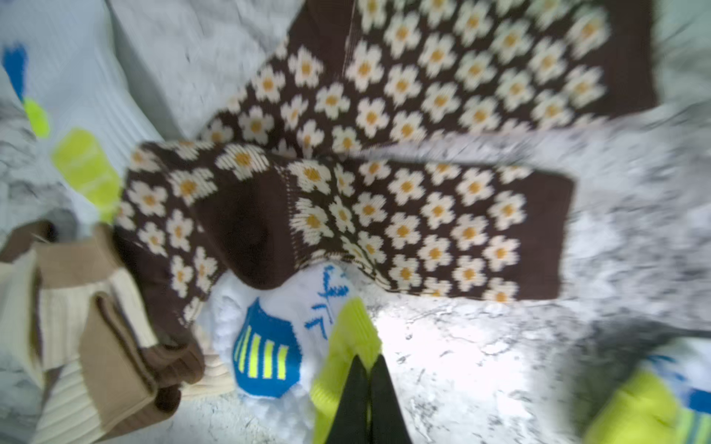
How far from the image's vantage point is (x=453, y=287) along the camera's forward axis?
15.5cm

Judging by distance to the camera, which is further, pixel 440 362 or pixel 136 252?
pixel 440 362

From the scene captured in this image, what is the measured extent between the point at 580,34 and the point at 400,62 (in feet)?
0.319

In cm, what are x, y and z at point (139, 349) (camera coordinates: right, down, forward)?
(-12.8, 6.6, 14.1)

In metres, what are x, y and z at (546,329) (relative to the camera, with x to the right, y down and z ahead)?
(0.115, 0.061, 0.155)

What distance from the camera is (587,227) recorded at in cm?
14.8

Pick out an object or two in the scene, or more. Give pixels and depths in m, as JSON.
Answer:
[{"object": "cream brown-banded sock", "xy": [96, 307], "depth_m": 0.138}]

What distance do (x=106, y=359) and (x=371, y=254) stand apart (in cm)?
15.7

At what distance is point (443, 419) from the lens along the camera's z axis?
166 millimetres

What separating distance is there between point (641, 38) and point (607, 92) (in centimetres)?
2.9

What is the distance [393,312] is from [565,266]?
0.108 meters

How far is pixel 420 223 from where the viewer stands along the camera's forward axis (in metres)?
0.152

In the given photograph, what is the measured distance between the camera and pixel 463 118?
0.145 meters

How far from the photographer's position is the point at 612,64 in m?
0.135

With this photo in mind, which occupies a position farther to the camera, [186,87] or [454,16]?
[186,87]

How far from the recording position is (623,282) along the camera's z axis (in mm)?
149

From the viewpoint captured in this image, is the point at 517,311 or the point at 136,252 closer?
the point at 136,252

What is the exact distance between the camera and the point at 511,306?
0.156 m
